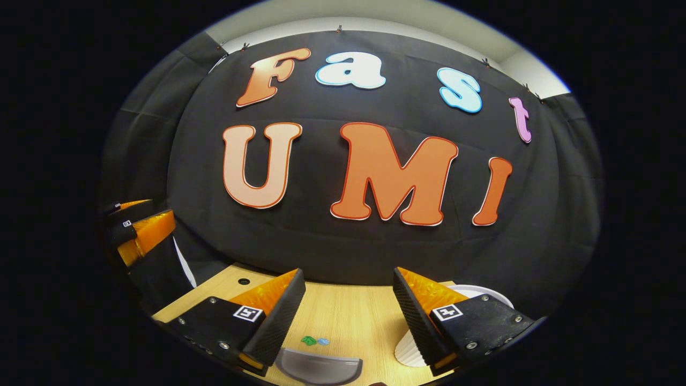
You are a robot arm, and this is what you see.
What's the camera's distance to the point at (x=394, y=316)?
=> roughly 41.9 centimeters
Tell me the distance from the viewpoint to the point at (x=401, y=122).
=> roughly 46.3 centimeters
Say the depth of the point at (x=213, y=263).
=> roughly 53.0 centimeters
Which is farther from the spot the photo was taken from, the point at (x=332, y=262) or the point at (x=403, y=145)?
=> the point at (x=332, y=262)
